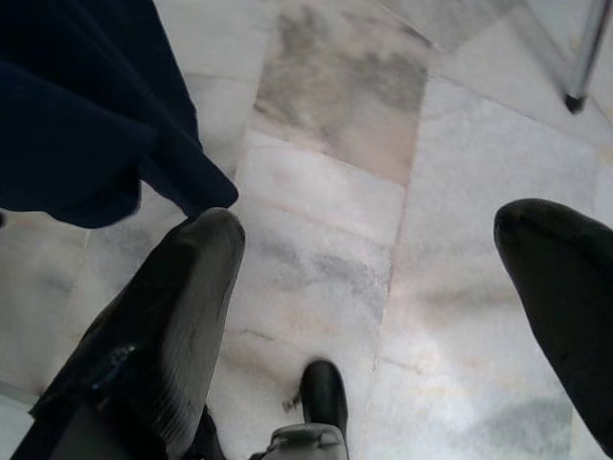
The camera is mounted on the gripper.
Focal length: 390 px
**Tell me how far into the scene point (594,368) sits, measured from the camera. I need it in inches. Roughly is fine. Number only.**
3

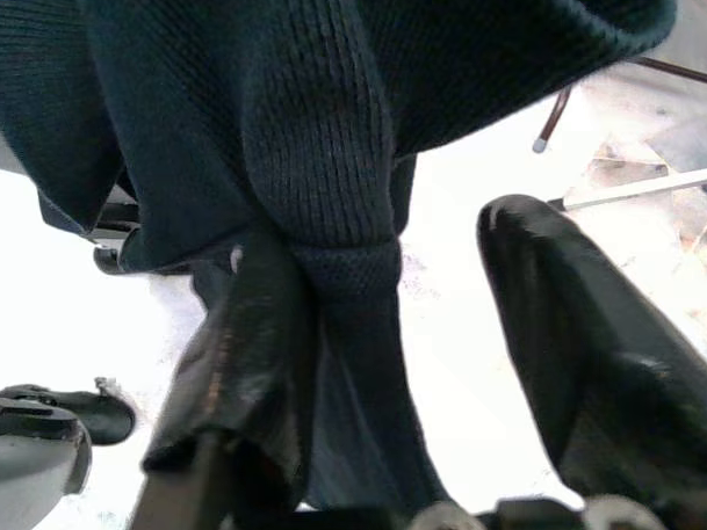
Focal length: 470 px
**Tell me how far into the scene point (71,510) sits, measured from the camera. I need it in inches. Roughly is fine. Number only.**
25

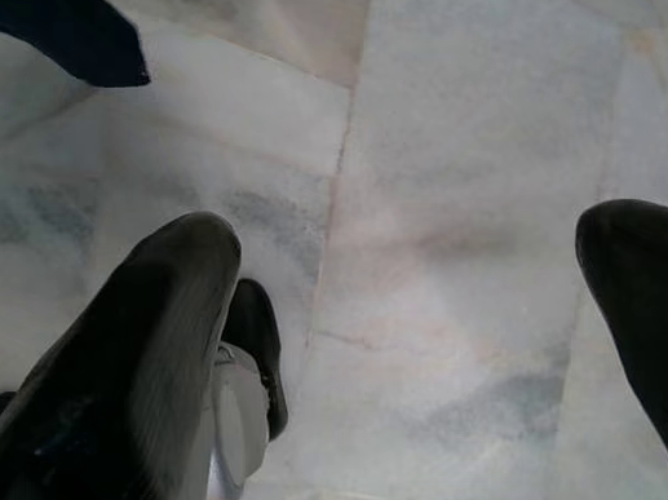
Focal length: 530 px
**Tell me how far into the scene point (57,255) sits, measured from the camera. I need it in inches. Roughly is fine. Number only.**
24

